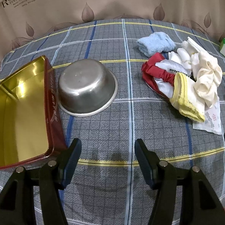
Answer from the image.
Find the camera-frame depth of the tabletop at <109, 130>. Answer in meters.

0.183 meters

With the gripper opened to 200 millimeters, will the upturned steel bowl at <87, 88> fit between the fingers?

yep

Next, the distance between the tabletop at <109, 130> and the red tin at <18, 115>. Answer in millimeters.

218 millimeters

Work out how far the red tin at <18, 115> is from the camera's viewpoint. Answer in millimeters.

218 millimeters

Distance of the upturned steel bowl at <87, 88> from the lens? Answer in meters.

0.180 meters

